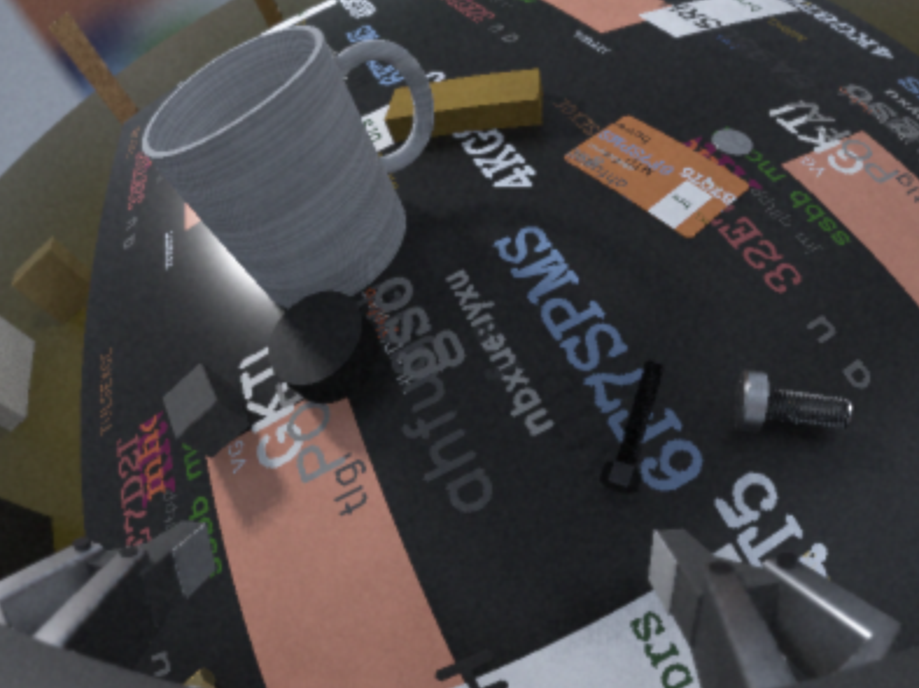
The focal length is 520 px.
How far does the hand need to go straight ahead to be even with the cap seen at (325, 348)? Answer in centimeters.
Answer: 10.6 centimeters
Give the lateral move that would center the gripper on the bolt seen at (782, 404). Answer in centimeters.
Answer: Right 12.0 centimeters
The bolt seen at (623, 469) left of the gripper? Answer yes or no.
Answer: No
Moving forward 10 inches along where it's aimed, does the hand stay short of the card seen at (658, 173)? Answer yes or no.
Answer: No
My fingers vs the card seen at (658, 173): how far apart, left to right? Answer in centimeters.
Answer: Right 10.2 centimeters
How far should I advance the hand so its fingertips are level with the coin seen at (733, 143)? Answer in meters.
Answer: 0.158 meters
